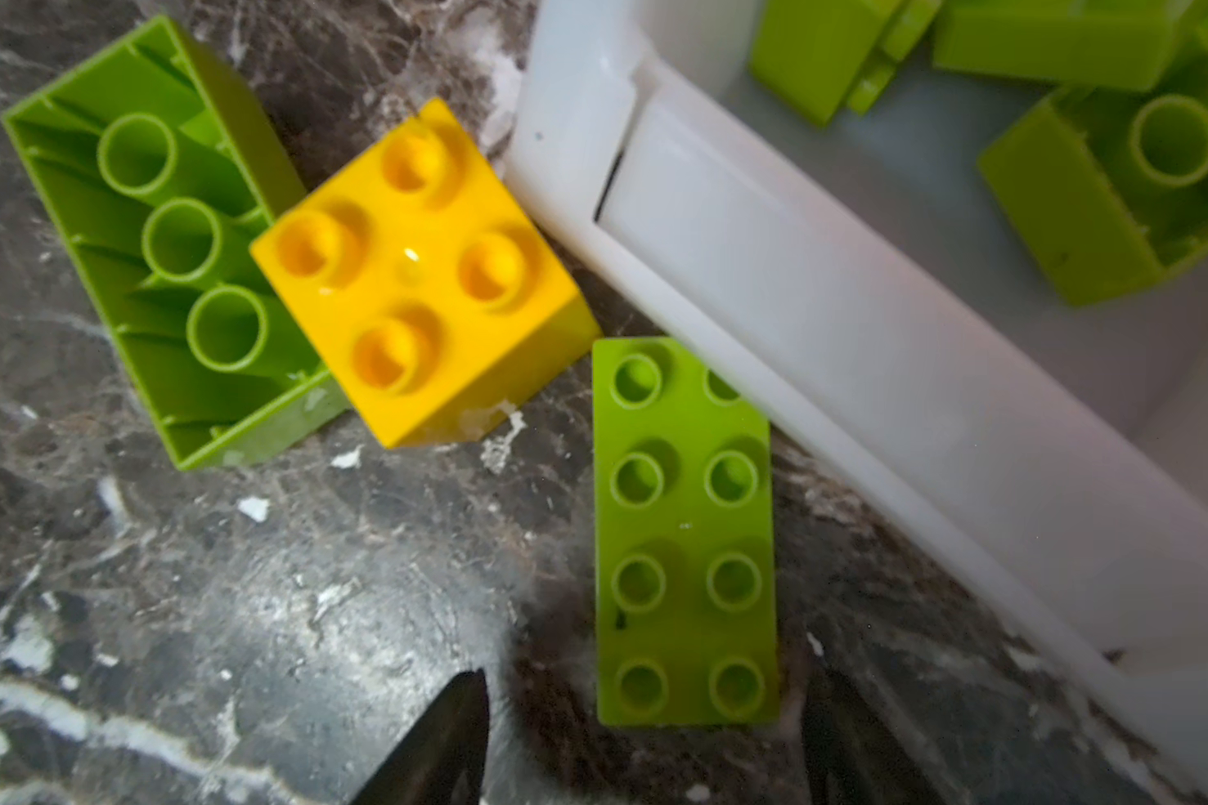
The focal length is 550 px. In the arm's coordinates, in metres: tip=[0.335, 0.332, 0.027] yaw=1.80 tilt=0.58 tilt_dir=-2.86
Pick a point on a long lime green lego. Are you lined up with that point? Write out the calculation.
Long lime green lego: at (684, 499)
Where the gripper would land: (636, 700)
Error right in the picture: about 0.008 m
Error up in the picture: about 0.032 m
Picture right, in the arm's axes = (cos(yaw), sin(yaw)) = (cos(1.80), sin(1.80)) = (-0.227, 0.974)
Picture up, in the arm's axes = (-sin(yaw), cos(yaw)) = (-0.974, -0.227)
Move = error right * picture right + error up * picture up = 0.008 * (-0.227, 0.974) + 0.032 * (-0.974, -0.227) = (-0.033, 0.001) m
Target = tip + move = (0.335, 0.332) + (-0.033, 0.001) = (0.302, 0.333) m
Length of the move = sqrt((-0.033)^2 + 0.001^2) = 0.033 m
Lined up (within 0.02 m)? 0.033 >= 0.02, so no
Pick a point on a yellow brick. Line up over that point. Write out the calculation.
Yellow brick: at (416, 275)
Where the gripper would land: (636, 700)
Error right in the picture: about -0.027 m
Error up in the picture: about 0.062 m
Picture right, in the arm's axes = (cos(yaw), sin(yaw)) = (cos(1.80), sin(1.80)) = (-0.227, 0.974)
Picture up, in the arm's axes = (-sin(yaw), cos(yaw)) = (-0.974, -0.227)
Move = error right * picture right + error up * picture up = -0.027 * (-0.227, 0.974) + 0.062 * (-0.974, -0.227) = (-0.054, -0.040) m
Target = tip + move = (0.335, 0.332) + (-0.054, -0.040) = (0.281, 0.292) m
Length of the move = sqrt((-0.054)^2 + (-0.040)^2) = 0.067 m
Lined up before moving (within 0.02 m)? 0.067 >= 0.02, so no
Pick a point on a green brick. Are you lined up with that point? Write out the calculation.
Green brick: at (1125, 179)
Where the gripper would land: (636, 700)
Error right in the picture: about 0.077 m
Error up in the picture: about 0.080 m
Picture right, in the arm's axes = (cos(yaw), sin(yaw)) = (cos(1.80), sin(1.80)) = (-0.227, 0.974)
Picture up, in the arm's axes = (-sin(yaw), cos(yaw)) = (-0.974, -0.227)
Move = error right * picture right + error up * picture up = 0.077 * (-0.227, 0.974) + 0.080 * (-0.974, -0.227) = (-0.095, 0.057) m
Target = tip + move = (0.335, 0.332) + (-0.095, 0.057) = (0.240, 0.389) m
Length of the move = sqrt((-0.095)^2 + 0.057^2) = 0.111 m
Lined up (within 0.02 m)? 0.111 >= 0.02, so no
